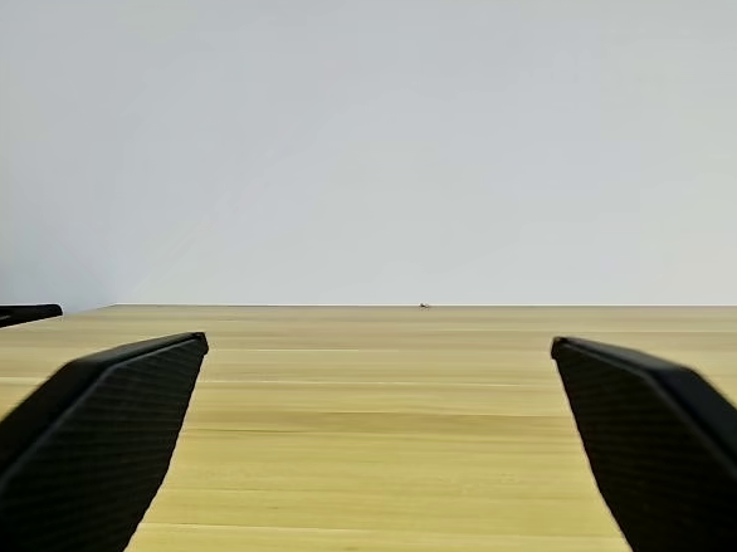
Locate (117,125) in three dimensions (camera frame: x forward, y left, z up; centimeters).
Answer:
(62.5, 39.8, 23.8)

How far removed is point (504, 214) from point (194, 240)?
50.6cm

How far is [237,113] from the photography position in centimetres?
60.4

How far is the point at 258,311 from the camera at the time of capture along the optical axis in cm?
62.9

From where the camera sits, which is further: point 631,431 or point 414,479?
point 414,479

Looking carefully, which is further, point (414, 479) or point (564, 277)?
point (564, 277)

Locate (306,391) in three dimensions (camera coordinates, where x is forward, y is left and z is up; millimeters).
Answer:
(336, 56, -105)

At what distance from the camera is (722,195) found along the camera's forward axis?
564 mm

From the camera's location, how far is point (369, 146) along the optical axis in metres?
0.59

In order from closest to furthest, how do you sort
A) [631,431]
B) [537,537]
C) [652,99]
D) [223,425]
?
[631,431]
[537,537]
[223,425]
[652,99]

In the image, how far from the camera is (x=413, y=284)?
24.67 inches

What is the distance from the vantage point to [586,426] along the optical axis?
8.3 cm

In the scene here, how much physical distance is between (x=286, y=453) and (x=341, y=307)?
394 mm

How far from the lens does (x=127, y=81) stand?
2.007 ft

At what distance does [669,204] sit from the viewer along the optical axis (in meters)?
0.57

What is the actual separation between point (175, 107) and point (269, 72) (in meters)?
0.16

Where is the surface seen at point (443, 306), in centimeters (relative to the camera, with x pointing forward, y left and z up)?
(63.6, -12.6, -5.1)

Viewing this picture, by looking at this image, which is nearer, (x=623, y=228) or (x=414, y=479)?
(x=414, y=479)

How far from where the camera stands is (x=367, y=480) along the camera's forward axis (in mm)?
219

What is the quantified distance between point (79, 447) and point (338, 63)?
0.62m

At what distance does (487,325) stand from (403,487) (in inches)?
14.17

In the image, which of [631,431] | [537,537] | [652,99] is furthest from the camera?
[652,99]

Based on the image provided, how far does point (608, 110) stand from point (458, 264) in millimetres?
295
